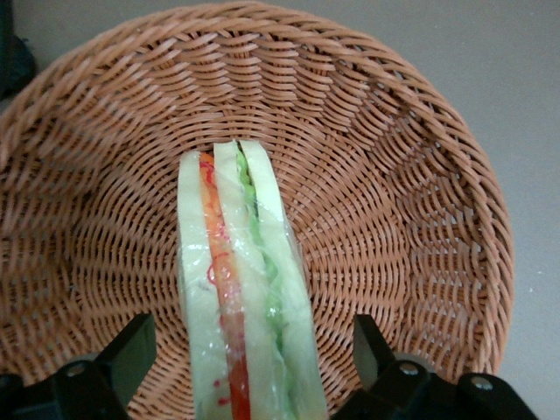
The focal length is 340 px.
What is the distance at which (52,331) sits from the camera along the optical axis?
0.20m

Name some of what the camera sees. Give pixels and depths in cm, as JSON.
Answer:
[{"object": "woven basket", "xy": [411, 200], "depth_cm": 20.7}, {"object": "wrapped sandwich", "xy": [241, 298], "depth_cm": 13.2}]

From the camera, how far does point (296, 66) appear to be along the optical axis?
182 mm

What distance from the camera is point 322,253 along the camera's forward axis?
0.21 m

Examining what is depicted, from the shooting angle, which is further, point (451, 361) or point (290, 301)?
point (451, 361)

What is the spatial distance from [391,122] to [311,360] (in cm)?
13.0

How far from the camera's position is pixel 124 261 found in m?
0.21

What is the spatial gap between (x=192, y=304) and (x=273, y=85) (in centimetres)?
12.9

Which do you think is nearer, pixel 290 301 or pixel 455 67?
pixel 290 301

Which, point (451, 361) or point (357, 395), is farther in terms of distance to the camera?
point (451, 361)

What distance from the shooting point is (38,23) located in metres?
0.21

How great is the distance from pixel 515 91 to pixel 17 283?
333mm

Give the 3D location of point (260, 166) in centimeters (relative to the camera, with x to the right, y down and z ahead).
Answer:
(-1.1, -2.5, 17.7)

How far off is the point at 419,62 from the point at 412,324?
0.17 meters

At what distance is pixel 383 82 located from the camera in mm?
169

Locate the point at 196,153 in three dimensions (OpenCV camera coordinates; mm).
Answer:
(-47, -33, 184)

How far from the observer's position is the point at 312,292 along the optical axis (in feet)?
0.71

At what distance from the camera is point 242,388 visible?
0.389 feet
